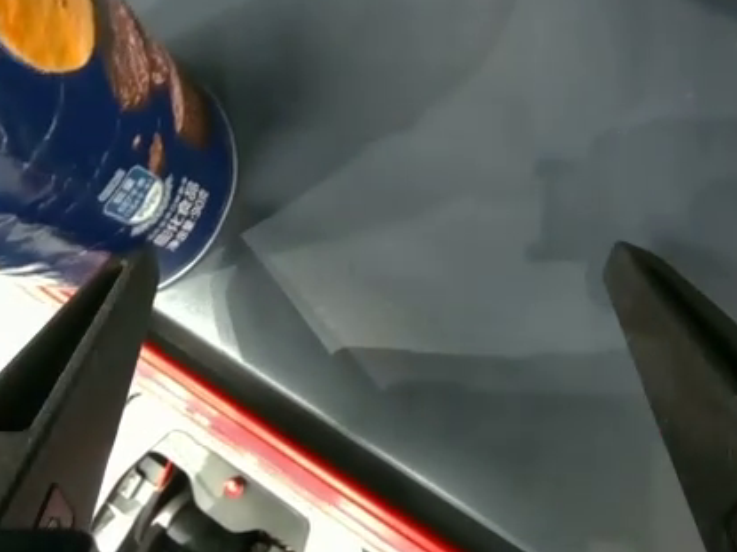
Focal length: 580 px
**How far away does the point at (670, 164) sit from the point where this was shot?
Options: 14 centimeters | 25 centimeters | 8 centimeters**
14 centimeters

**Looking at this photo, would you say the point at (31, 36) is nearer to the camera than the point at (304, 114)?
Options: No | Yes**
Yes

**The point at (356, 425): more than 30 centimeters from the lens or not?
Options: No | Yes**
No

